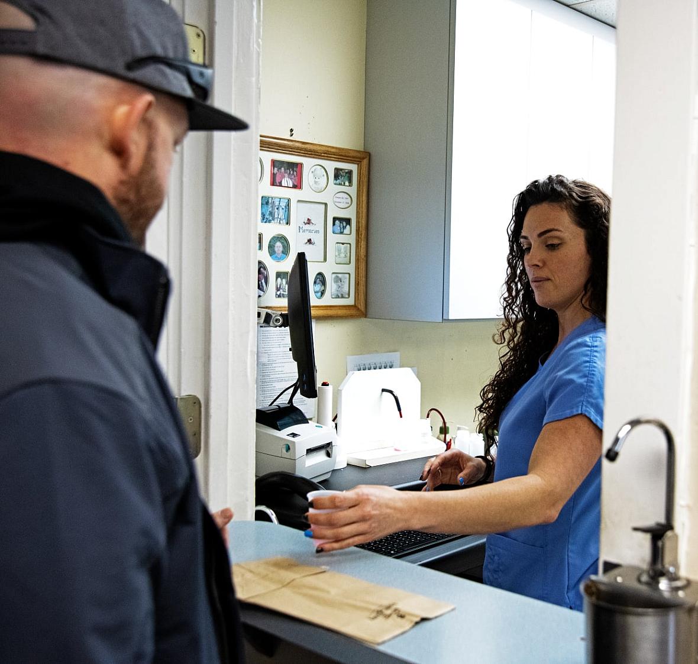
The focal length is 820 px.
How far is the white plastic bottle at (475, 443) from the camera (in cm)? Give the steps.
Edge pixels: (476, 432), (476, 456)
Real size ≈ 8.5 cm
Size in pixels = 456 − 432 = 24 px
Depth = focal length × real size ÷ size in pixels = 820 × 8.5 ÷ 24 = 290.4 cm
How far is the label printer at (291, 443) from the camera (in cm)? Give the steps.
Edge pixels: (255, 443), (336, 443)
Real size ≈ 22.9 cm
Size in pixels = 336 − 255 = 81 px
Depth = focal length × real size ÷ size in pixels = 820 × 22.9 ÷ 81 = 231.8 cm
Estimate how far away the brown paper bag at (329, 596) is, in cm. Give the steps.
Edge pixels: (233, 563), (430, 619)
Real size ≈ 26.8 cm
Size in pixels = √((430 − 233)² + (619 − 563)²) = 205 px
Depth = focal length × real size ÷ size in pixels = 820 × 26.8 ÷ 205 = 107.2 cm
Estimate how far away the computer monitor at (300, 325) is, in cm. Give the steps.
Edge pixels: (296, 254), (308, 398)
Real size ≈ 38.7 cm
Size in pixels = √((308 − 296)² + (398 − 254)²) = 144 px
Depth = focal length × real size ÷ size in pixels = 820 × 38.7 ÷ 144 = 220.4 cm
